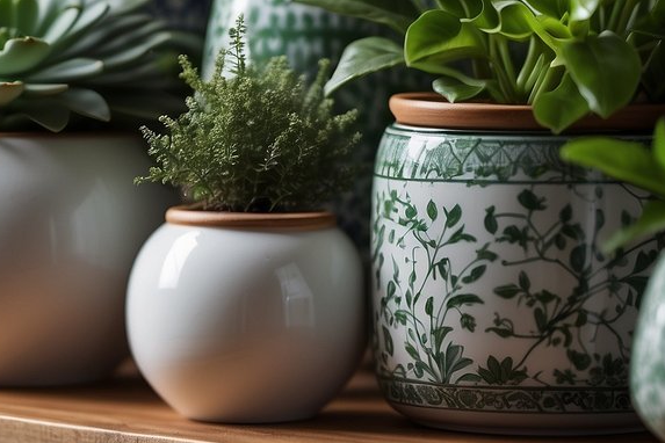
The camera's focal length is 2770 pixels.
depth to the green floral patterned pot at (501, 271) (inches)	54.2
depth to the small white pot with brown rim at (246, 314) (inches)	54.7
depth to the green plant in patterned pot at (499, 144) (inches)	54.4
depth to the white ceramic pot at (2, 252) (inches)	58.6
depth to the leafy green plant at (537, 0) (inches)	53.8
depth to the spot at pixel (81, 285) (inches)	59.3
